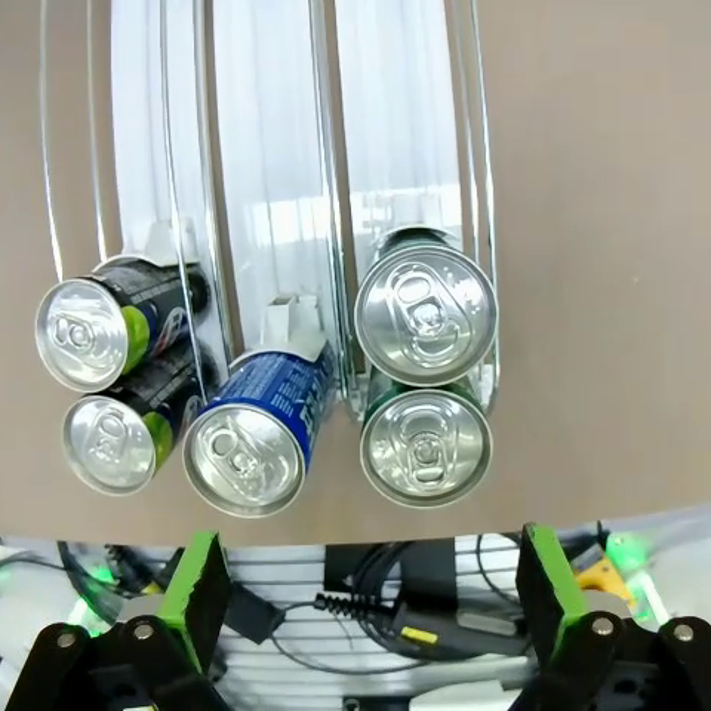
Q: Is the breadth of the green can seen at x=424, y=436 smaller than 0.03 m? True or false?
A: False.
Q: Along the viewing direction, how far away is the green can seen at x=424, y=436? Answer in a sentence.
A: The depth of the green can seen at x=424, y=436 is 20.3 cm.
